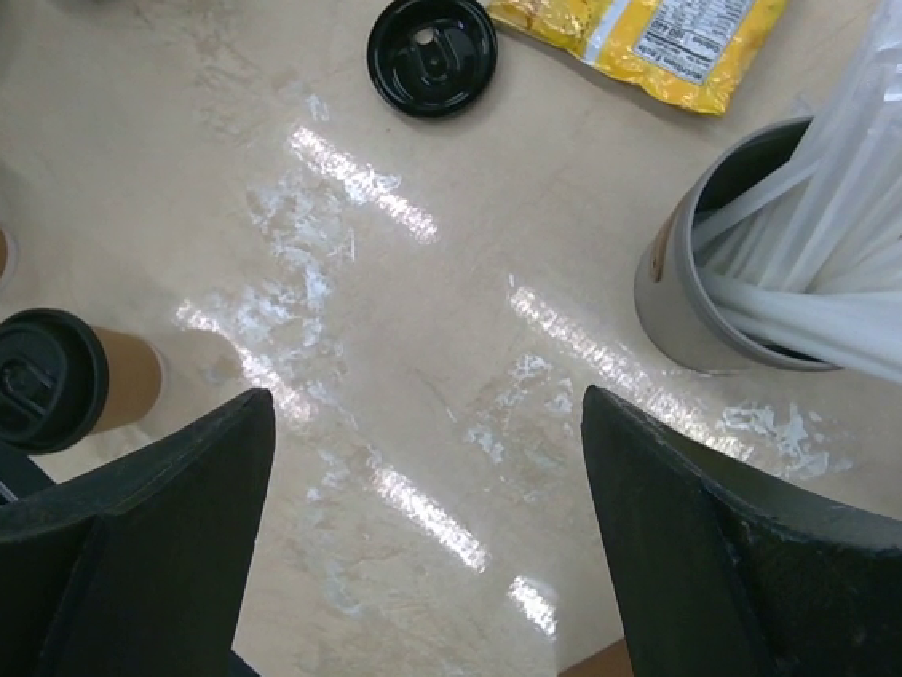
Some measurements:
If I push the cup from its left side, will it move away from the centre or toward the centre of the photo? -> toward the centre
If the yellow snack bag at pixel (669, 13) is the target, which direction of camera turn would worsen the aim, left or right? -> left
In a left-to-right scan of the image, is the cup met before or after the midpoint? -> before
